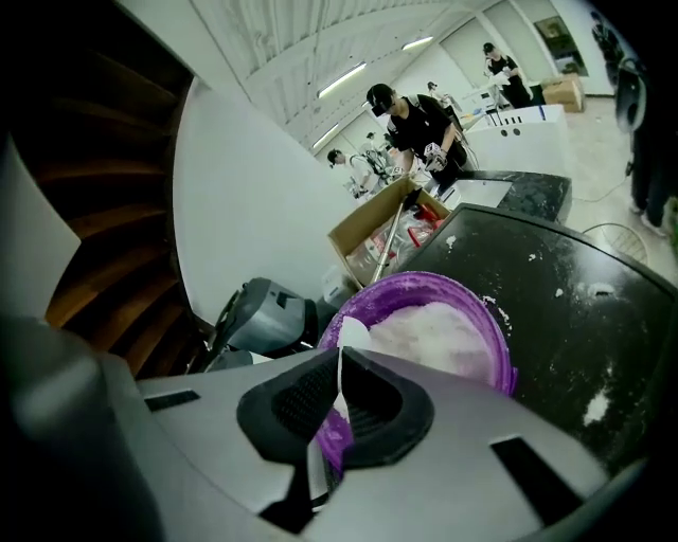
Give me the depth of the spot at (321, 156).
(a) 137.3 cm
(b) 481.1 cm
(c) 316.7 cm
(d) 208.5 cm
b

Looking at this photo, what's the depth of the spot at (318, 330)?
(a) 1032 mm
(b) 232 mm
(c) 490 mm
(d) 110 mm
a

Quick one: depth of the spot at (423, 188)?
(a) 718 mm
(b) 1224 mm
a

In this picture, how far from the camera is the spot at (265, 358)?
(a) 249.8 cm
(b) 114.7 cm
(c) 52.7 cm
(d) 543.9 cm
c

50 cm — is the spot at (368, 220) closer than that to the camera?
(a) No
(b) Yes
a

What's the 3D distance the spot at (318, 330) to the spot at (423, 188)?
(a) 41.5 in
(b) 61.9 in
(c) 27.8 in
a

